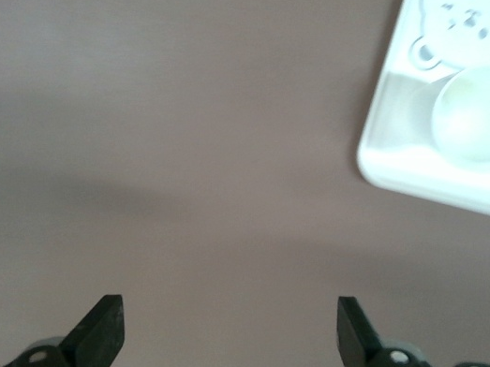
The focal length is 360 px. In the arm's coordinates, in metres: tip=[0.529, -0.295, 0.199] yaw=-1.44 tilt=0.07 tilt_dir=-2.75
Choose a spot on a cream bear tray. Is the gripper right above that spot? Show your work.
Cream bear tray: at (476, 8)
Where the gripper would land: (239, 210)
Offset right in the image ≈ 0.224 m
Offset up in the image ≈ 0.186 m
Image right, in the arm's axes = (cos(yaw), sin(yaw)) = (cos(-1.44), sin(-1.44)) = (0.130, -0.991)
Image up, in the arm's axes = (-sin(yaw), cos(yaw)) = (0.991, 0.130)
Move = offset right × image right + offset up × image up = 0.224 × (0.130, -0.991) + 0.186 × (0.991, 0.130) = (0.213, -0.198) m
New position = tip + move = (0.529, -0.295) + (0.213, -0.198) = (0.742, -0.493) m
Distance to move = √(0.213² + (-0.198)²) = 0.291 m
Lined up (within 0.02 m)? 0.291 ≥ 0.02, so no
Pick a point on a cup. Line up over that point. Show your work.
Cup: at (484, 111)
Where the gripper would land: (239, 210)
Offset right in the image ≈ 0.239 m
Offset up in the image ≈ 0.093 m
Image right, in the arm's axes = (cos(yaw), sin(yaw)) = (cos(-1.44), sin(-1.44)) = (0.130, -0.991)
Image up, in the arm's axes = (-sin(yaw), cos(yaw)) = (0.991, 0.130)
Move = offset right × image right + offset up × image up = 0.239 × (0.130, -0.991) + 0.093 × (0.991, 0.130) = (0.123, -0.225) m
New position = tip + move = (0.529, -0.295) + (0.123, -0.225) = (0.652, -0.520) m
Distance to move = √(0.123² + (-0.225)²) = 0.256 m
Lined up before the move (within 0.02 m)? 0.256 ≥ 0.02, so no
